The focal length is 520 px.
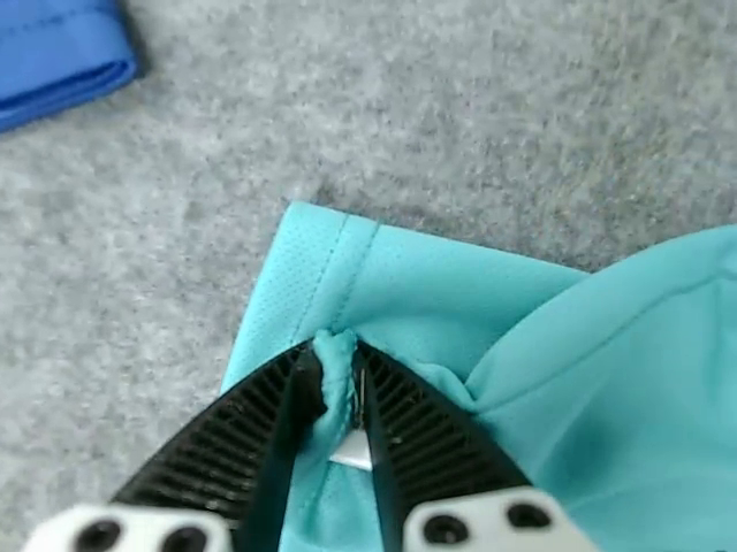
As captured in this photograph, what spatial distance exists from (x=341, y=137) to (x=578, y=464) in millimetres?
96

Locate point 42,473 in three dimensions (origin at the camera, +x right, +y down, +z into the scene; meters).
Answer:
(-0.079, 0.051, 0.132)

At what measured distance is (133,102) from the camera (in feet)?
0.378

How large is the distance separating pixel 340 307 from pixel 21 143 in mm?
79

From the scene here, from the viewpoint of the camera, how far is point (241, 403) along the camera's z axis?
0.101m

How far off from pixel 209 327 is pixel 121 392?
27 mm

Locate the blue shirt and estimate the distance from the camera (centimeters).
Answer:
(58, 58), 10.1 centimeters

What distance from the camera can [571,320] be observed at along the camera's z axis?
11.9 centimetres

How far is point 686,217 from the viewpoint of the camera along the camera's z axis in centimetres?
12.2

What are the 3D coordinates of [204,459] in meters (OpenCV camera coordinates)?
(-0.025, 0.032, 0.088)

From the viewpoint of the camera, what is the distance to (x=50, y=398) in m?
0.128

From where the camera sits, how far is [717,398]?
124mm

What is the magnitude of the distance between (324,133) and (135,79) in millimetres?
42

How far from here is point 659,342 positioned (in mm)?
121

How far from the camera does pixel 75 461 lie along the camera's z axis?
0.132 meters
